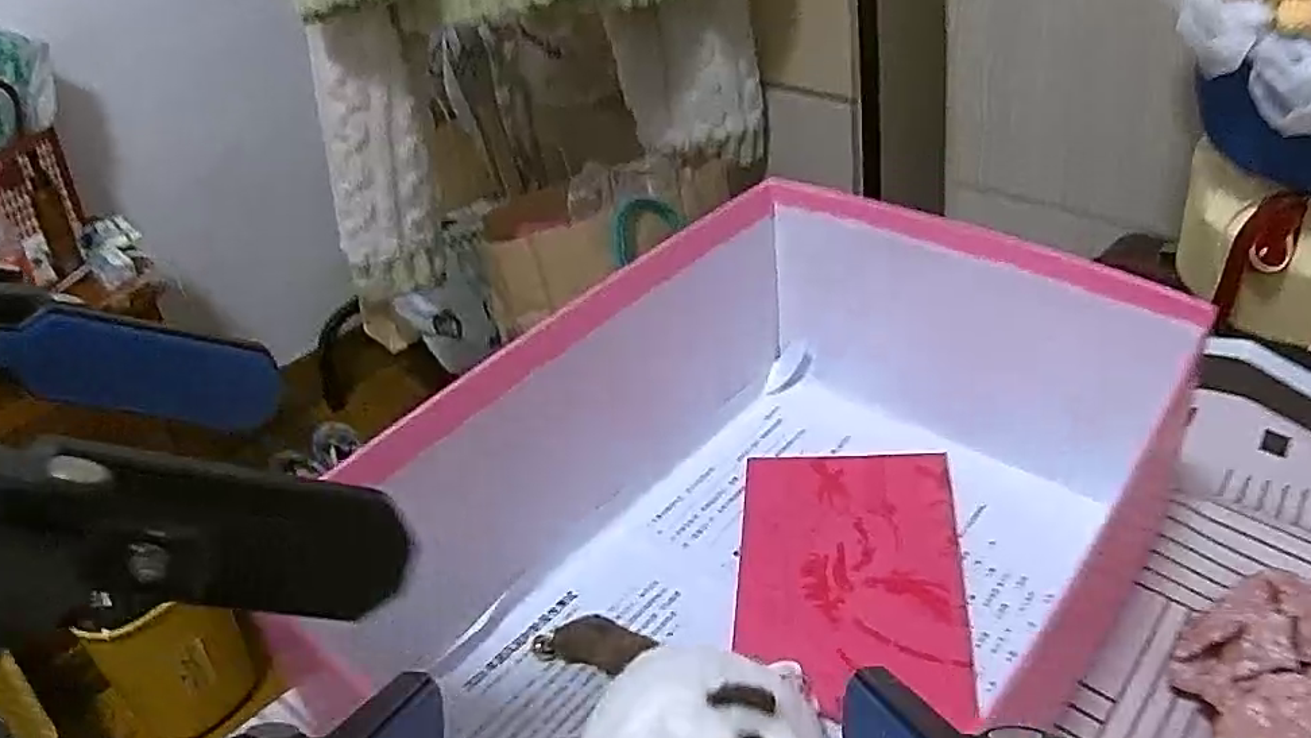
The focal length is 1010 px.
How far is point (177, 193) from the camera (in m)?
1.427
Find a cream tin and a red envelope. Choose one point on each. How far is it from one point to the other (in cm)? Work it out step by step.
Cream tin: pixel (1264, 258), depth ≈ 67.5 cm
Red envelope: pixel (846, 564), depth ≈ 39.7 cm
Gap in the image plane ≈ 46.2 cm
Depth gap = 67.5 - 39.7 = 27.8 cm
Distance = √(gap in the image plane² + depth gap²) = √(46.2² + 27.8²) = 53.9 cm
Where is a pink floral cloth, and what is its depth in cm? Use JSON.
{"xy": [1303, 663], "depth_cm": 29.9}
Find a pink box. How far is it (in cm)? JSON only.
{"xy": [544, 355], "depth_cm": 36.6}
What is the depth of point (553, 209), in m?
1.309
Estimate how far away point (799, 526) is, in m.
0.418
